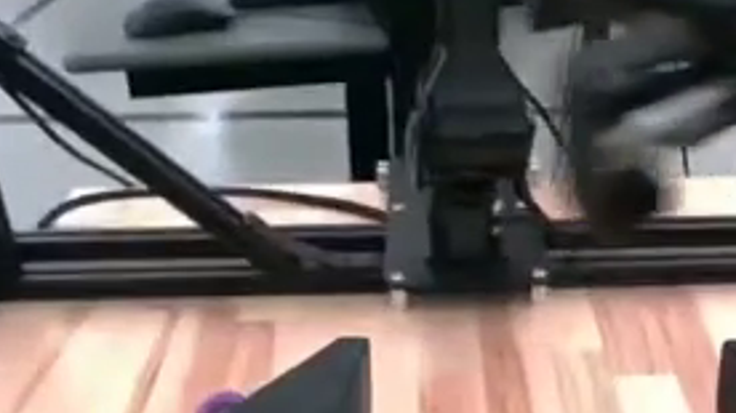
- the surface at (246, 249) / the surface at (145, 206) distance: 6.8 in
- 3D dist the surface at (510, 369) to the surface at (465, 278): 3.6 in
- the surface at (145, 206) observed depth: 31.7 in
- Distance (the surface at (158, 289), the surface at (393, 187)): 8.6 in
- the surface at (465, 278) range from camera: 25.9 in
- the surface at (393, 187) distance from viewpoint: 30.6 in
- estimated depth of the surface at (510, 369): 23.2 in
